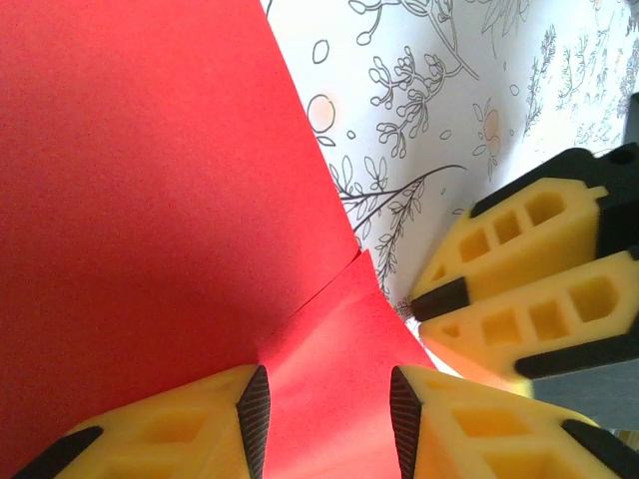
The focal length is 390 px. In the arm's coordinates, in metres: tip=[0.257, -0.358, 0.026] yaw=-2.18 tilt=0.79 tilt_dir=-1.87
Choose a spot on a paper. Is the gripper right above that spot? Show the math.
Paper: pixel (435, 100)
Spot straight below the gripper: (296, 362)
Error right in the picture: about 0.060 m
Error up in the picture: about 0.070 m
Picture right, in the arm's axes = (cos(yaw), sin(yaw)) = (cos(-2.18), sin(-2.18)) = (-0.572, -0.820)
Picture up, in the arm's axes = (-sin(yaw), cos(yaw)) = (0.820, -0.572)
Move = error right * picture right + error up * picture up = 0.060 * (-0.572, -0.820) + 0.070 * (0.820, -0.572) = (0.023, -0.089) m
New position = tip + move = (0.257, -0.358) + (0.023, -0.089) = (0.280, -0.447) m
Length of the move = sqrt(0.023^2 + (-0.089)^2) = 0.092 m
Lined up (within 0.02 m)? 0.092 >= 0.02, so no
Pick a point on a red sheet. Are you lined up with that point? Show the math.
Red sheet: pixel (174, 222)
Spot straight below the gripper: (296, 362)
Error right in the picture: about -0.029 m
Error up in the picture: about 0.042 m
Picture right, in the arm's axes = (cos(yaw), sin(yaw)) = (cos(-2.18), sin(-2.18)) = (-0.572, -0.820)
Picture up, in the arm's axes = (-sin(yaw), cos(yaw)) = (0.820, -0.572)
Move = error right * picture right + error up * picture up = -0.029 * (-0.572, -0.820) + 0.042 * (0.820, -0.572) = (0.051, 0.000) m
New position = tip + move = (0.257, -0.358) + (0.051, 0.000) = (0.308, -0.358) m
Length of the move = sqrt(0.051^2 + 0.000^2) = 0.051 m
Lined up (within 0.02 m)? 0.051 >= 0.02, so no
